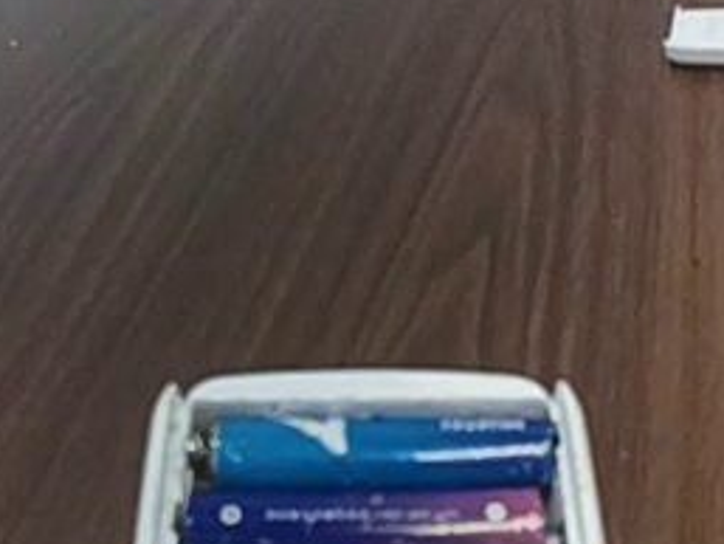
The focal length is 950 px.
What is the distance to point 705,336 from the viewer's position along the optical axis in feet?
0.65

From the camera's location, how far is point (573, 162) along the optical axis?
0.26 metres

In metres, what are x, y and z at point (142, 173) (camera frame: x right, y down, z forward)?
(-0.077, -0.035, 0.328)

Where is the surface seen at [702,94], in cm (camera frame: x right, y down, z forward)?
(9.8, -5.2, 26.0)

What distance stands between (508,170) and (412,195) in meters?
0.03

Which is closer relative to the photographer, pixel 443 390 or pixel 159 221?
pixel 443 390

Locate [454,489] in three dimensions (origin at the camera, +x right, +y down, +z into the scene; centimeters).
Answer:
(1.1, 2.5, 10.9)

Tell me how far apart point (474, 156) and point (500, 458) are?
0.559 ft

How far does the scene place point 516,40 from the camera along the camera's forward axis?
312 millimetres

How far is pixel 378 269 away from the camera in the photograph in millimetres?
248

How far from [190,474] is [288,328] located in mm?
133

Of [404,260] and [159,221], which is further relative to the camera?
[159,221]

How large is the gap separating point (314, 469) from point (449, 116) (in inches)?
7.71

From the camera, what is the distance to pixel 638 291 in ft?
0.70

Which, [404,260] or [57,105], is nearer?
[404,260]

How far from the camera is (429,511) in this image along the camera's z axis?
0.11 meters

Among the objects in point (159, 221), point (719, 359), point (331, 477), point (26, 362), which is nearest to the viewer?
point (331, 477)

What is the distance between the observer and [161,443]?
0.11 metres

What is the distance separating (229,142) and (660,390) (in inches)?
7.26

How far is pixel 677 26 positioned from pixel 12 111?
0.29 metres

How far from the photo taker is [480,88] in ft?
0.97

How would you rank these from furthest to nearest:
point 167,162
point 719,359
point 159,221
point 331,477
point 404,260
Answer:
point 167,162 > point 159,221 > point 404,260 > point 719,359 > point 331,477

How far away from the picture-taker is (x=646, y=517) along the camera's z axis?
0.17 m
